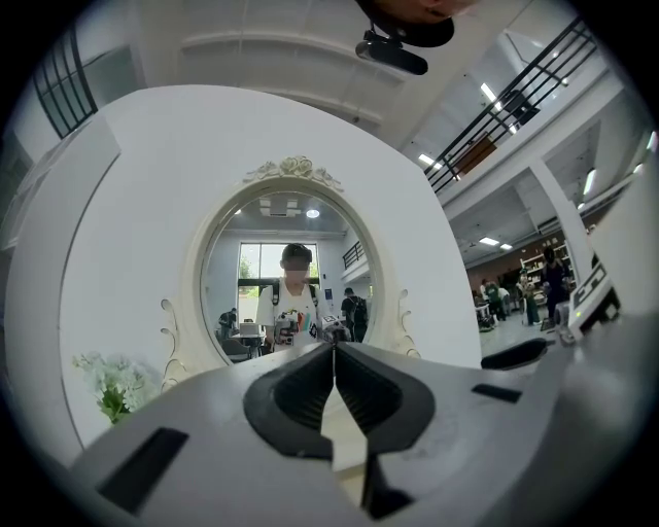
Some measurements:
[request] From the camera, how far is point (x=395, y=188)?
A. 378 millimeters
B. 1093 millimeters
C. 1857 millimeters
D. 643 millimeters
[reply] D
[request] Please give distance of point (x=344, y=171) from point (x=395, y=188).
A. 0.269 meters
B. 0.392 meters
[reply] A
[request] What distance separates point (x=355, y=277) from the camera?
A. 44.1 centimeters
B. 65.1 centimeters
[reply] A
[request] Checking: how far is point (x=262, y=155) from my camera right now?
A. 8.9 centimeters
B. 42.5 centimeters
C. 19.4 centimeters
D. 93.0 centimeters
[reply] B
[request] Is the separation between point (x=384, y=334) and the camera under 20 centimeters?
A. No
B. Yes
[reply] A
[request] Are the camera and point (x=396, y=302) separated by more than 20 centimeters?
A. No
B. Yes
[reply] B
